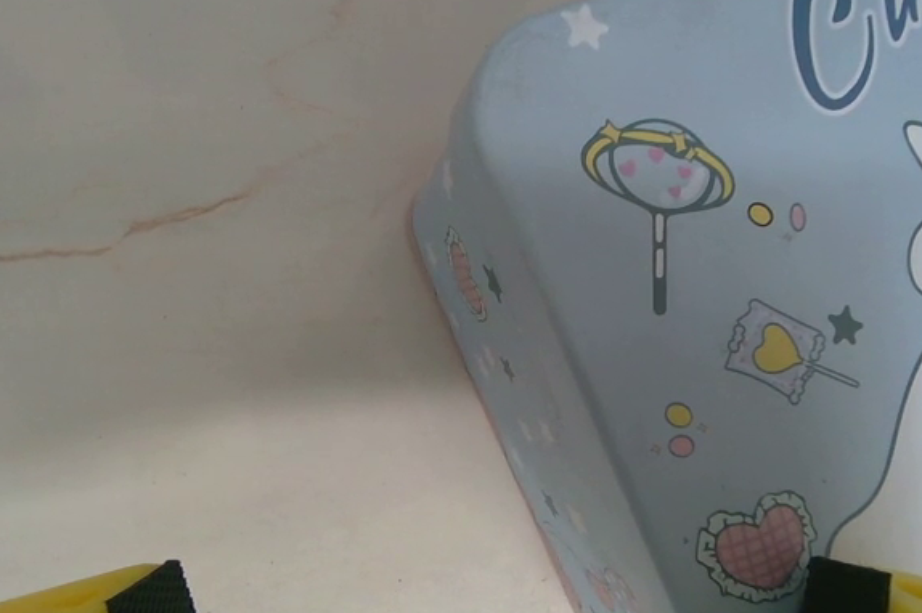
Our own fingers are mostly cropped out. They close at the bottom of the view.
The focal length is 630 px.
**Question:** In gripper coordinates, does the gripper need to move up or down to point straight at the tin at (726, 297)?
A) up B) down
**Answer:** A

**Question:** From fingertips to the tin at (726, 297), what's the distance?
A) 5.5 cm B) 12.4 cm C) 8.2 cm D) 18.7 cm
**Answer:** A

